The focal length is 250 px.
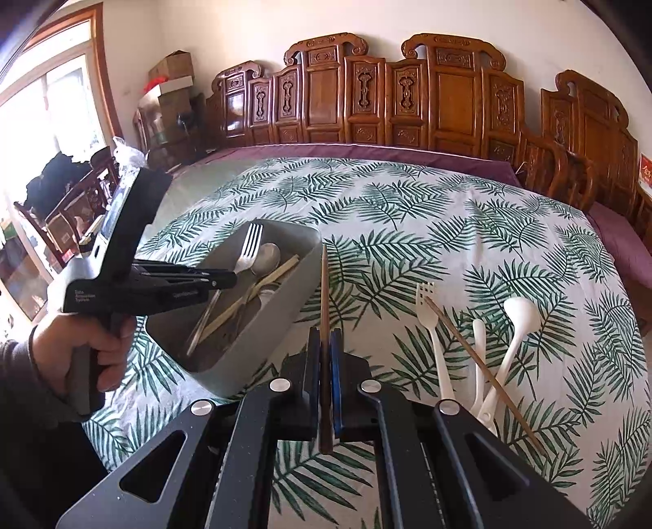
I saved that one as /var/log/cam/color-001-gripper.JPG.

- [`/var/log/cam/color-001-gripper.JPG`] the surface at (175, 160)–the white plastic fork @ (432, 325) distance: 78.6 inches
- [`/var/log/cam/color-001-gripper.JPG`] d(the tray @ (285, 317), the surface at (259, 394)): 6.9 inches
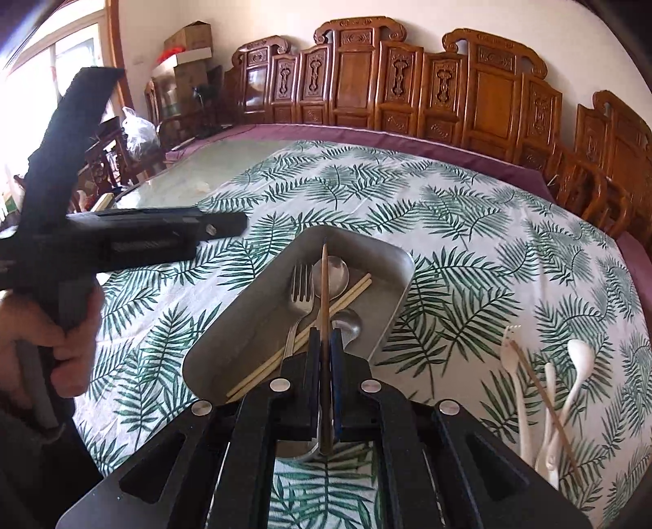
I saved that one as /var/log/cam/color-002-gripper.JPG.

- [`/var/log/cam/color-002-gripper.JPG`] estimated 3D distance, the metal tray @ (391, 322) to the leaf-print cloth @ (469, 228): 10.0 inches
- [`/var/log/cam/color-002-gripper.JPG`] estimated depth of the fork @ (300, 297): 10.4 inches
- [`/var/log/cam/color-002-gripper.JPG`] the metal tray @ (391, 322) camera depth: 7.4 inches
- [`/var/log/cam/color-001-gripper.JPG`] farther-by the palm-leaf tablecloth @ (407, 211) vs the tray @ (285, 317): 6.2 inches
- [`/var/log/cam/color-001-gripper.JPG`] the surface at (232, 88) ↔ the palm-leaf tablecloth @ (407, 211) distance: 69.3 inches
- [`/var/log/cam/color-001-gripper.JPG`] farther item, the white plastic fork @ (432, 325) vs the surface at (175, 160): the surface at (175, 160)
